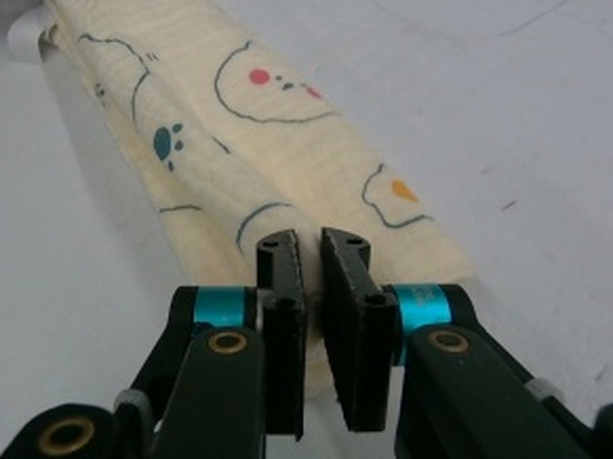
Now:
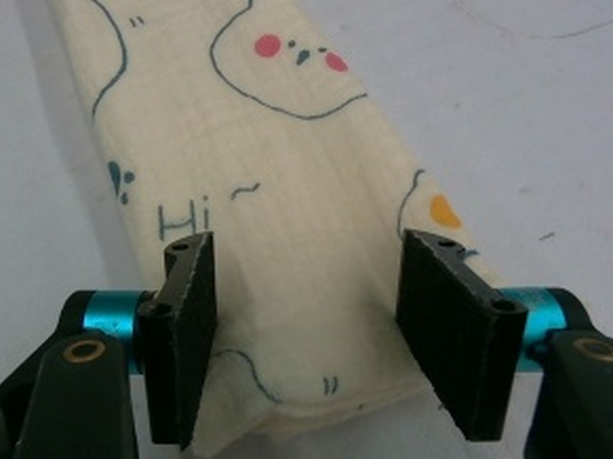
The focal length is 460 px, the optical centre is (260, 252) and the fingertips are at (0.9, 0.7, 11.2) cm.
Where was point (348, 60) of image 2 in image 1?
[322, 92]
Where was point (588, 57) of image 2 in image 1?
[534, 45]
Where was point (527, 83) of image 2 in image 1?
[480, 79]
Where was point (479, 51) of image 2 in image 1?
[435, 62]
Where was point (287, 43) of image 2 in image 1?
[275, 76]
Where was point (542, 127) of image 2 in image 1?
[497, 114]
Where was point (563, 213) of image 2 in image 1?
[522, 183]
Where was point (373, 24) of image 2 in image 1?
[342, 59]
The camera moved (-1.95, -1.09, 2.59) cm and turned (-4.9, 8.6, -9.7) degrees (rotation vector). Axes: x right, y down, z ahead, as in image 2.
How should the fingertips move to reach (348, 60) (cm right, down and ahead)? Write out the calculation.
Same point in image 1: (322, 92)
Lens distortion: small
Without the rotation = (322, 92) rotated by (4.9, -8.6, 9.7) degrees = (284, 56)
Shift in x = 284 - 348 = -64 px
Pixels from centre = 284 - 260 = 24 px
Depth = (focal length * move right - pixels from centre * move ahead) / shift = (460 * (-1.95) - 24 * 2.59) / (-64) = (-897 - 62.16) / (-64) = -959.16 / (-64) = 15.0 cm
Right of the camera = (x - centre x) * depth / focal length = (348 - 260) * 15.0 / 460 = 2.9 cm
Down from the camera = (y - centre y) * depth / focal length = (60 - 252) * 15.0 / 460 = -6.3 cm
Offset = (right, down, depth) - fingertips = (2.9, -6.3, 15.0) - (0.9, 0.7, 11.2) = (2.0, -7.0, 3.8) cm
Between the fingers? no
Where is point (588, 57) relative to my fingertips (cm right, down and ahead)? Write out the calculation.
Same point in image 1: (534, 45)
Lens distortion: small
Without the rotation = (534, 45) rotated by (4.9, -8.6, 9.7) degrees = (488, 57)
Shift in x = 488 - 588 = -100 px
Pixels from centre = 488 - 260 = 228 px
Depth = (focal length * move right - pixels from centre * move ahead) / shift = (460 * (-1.95) - 228 * 2.59) / (-100) = (-897 - 590.52) / (-100) = -1487.52 / (-100) = 14.9 cm
Right of the camera ≈ 10.8 cm
Down from the camera ≈ -6.4 cm
Offset = (right, down, depth) - fingertips = (10.8, -6.4, 14.9) - (0.9, 0.7, 11.2) = (9.9, -7.1, 3.7) cm
Between the fingers? no
